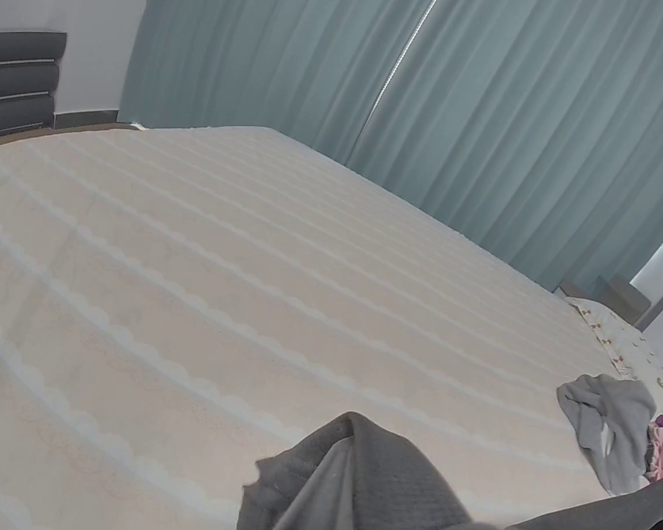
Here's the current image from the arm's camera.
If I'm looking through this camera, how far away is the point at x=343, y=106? about 134.4 centimetres
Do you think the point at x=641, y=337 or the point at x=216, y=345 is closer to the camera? the point at x=216, y=345
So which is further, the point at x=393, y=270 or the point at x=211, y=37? the point at x=211, y=37
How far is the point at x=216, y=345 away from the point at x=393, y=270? about 35.8 centimetres
